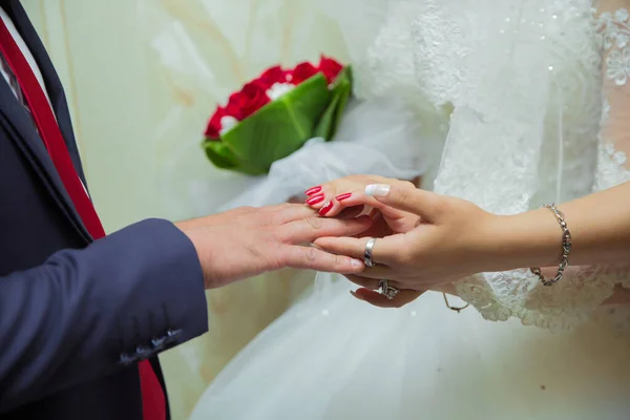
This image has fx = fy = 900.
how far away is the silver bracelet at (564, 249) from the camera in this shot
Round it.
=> That's 83 cm.
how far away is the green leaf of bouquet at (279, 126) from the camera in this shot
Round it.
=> That's 114 cm.
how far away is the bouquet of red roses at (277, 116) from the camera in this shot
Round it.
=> That's 113 cm.
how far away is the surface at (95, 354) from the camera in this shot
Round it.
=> That's 72 cm.
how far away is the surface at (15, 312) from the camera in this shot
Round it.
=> That's 68 cm.
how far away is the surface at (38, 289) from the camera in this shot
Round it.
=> That's 70 cm.
